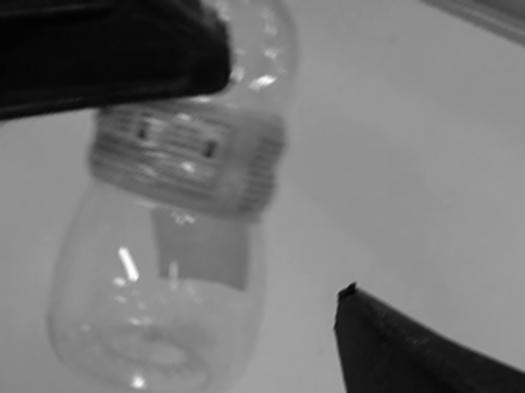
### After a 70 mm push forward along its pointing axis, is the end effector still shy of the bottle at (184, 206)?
nope

